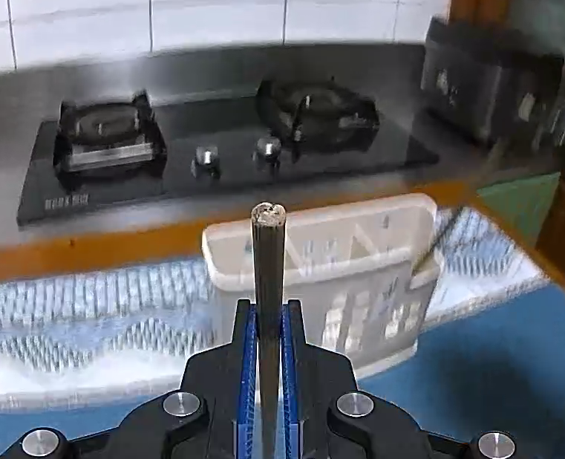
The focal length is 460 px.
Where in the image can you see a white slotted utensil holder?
(327, 290)

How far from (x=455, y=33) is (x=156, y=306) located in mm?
799

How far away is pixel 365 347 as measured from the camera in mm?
385

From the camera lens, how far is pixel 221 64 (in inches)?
40.65

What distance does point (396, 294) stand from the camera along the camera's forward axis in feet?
1.162

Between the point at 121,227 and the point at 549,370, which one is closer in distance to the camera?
the point at 549,370

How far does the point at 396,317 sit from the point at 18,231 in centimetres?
52.9

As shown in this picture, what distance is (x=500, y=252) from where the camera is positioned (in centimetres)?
55.6

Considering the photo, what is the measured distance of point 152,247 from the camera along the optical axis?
55.5 cm

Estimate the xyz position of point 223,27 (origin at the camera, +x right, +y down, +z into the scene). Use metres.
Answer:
(-0.138, -0.476, 1.003)

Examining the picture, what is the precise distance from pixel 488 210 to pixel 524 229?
1.272ft

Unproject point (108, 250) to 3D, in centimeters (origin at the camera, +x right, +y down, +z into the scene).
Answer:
(-21.8, 2.8, 54.5)

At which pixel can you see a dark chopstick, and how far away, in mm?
(269, 283), 114 mm

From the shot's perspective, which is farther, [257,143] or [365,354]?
[257,143]

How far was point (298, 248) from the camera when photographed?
0.369 meters

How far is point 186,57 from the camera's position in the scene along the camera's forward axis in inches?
39.06

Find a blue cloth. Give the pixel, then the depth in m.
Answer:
(528,387), 0.383 m

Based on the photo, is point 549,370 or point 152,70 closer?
point 549,370

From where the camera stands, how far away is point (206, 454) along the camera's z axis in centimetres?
7.4
